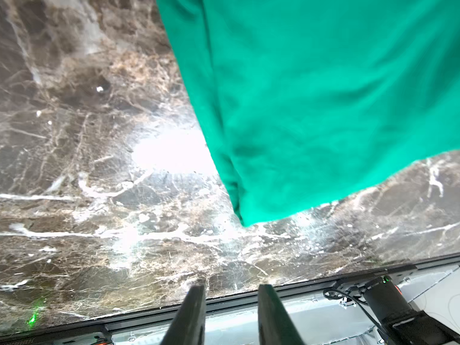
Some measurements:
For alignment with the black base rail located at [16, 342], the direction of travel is left.
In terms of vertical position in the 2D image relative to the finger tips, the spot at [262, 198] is further up.
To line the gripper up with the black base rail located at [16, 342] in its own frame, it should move 28.5 centimeters left and 21.3 centimeters down.
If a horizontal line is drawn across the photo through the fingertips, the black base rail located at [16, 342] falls below it.
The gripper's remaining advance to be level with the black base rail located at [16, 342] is 8.6 centimeters.
